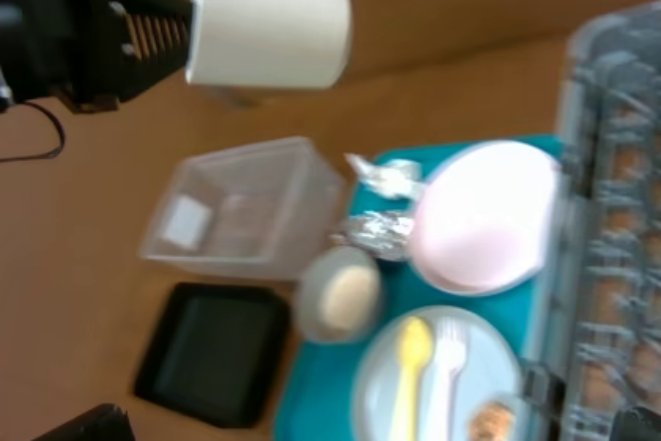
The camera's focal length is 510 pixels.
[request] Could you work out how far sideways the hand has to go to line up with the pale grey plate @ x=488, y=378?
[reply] 0.111 m right, approximately.
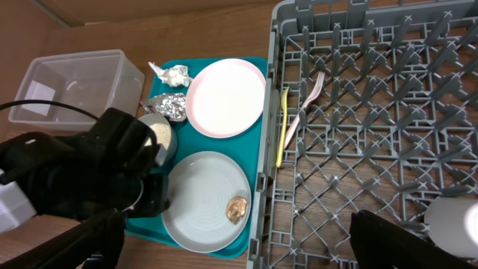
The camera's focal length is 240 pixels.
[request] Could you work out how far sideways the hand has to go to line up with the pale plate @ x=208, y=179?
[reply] 0.061 m left, approximately.
